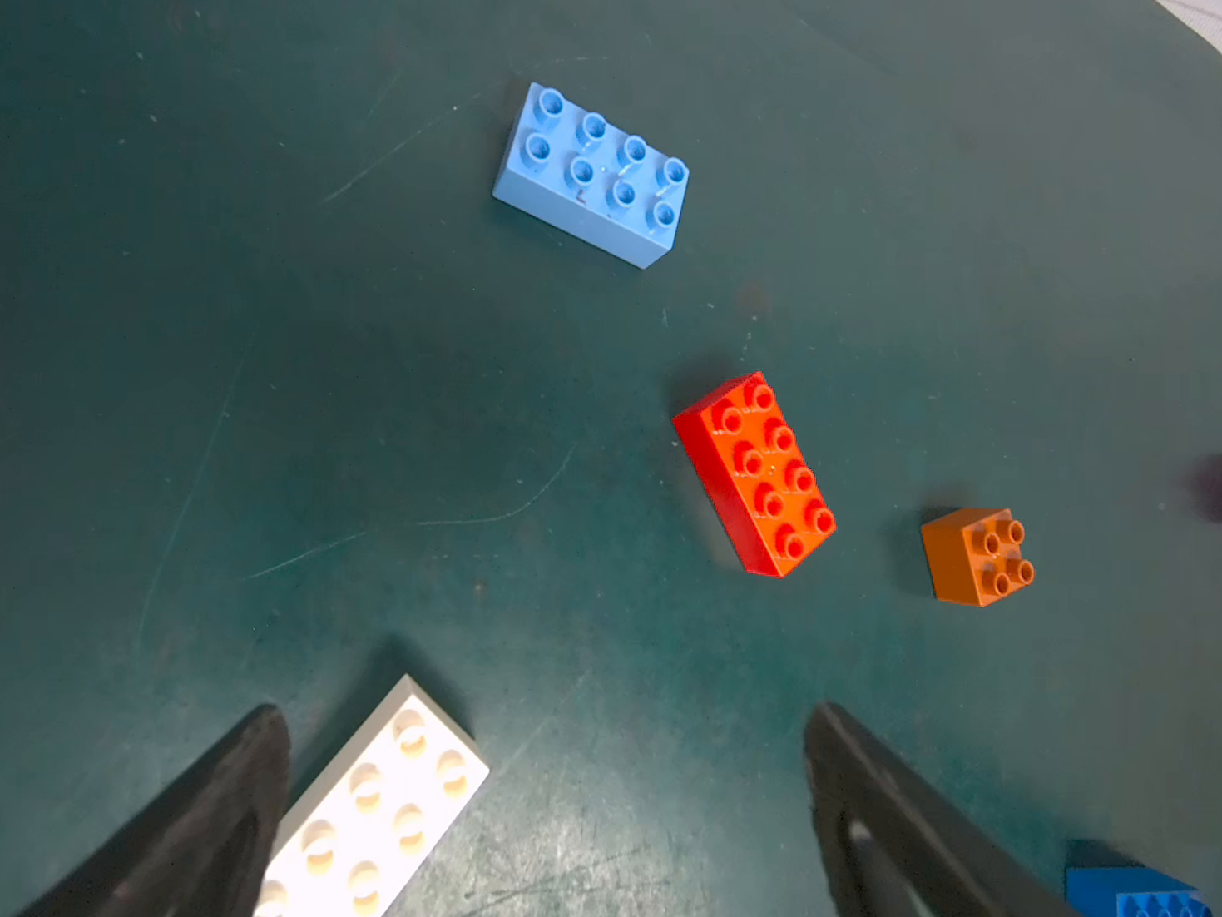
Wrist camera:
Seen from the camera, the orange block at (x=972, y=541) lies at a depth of 9 inches.
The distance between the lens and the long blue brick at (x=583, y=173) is 7 inches.
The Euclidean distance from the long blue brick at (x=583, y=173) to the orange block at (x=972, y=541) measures 8 inches.
